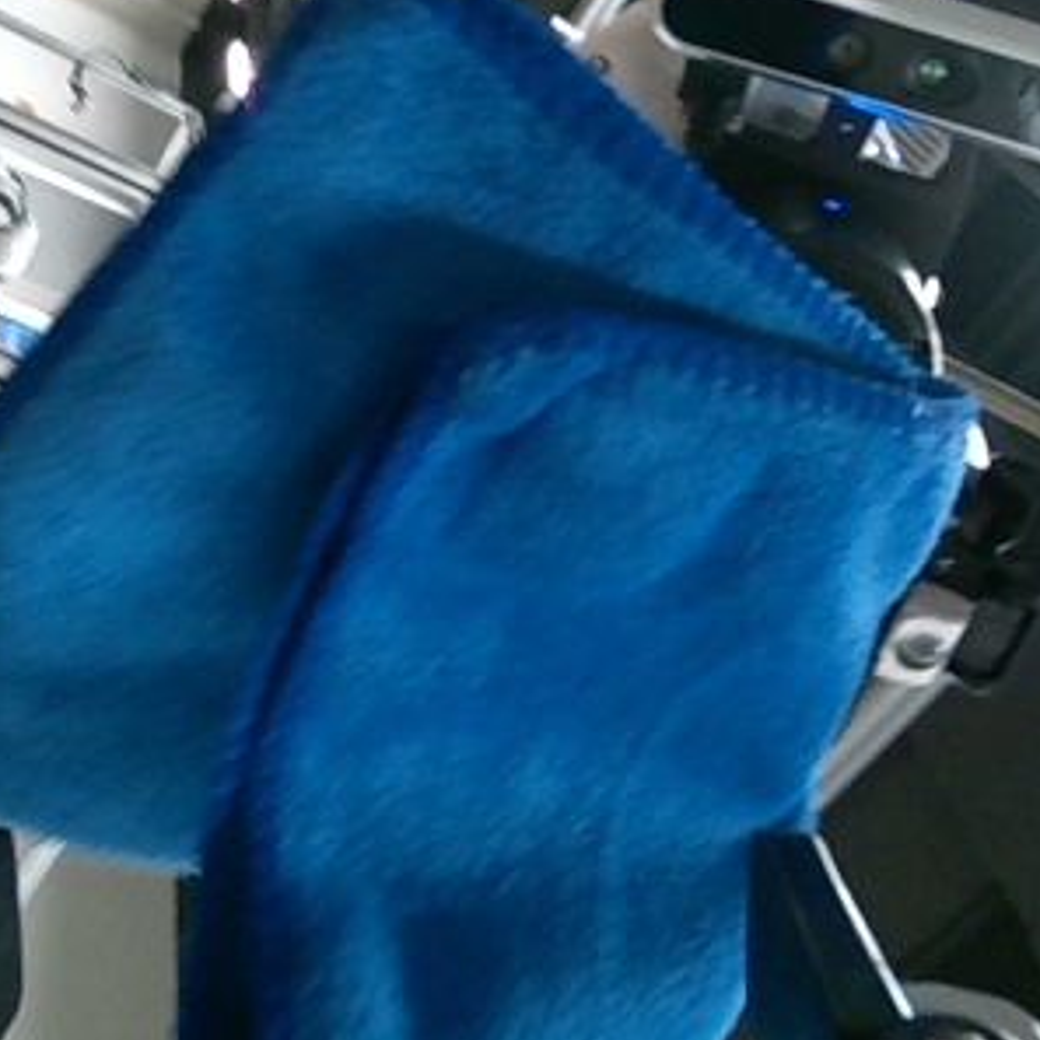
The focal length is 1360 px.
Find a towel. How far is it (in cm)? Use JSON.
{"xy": [425, 555], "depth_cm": 14.5}
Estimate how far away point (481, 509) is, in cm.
14.6
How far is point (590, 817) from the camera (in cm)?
15.7
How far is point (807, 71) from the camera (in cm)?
25.0
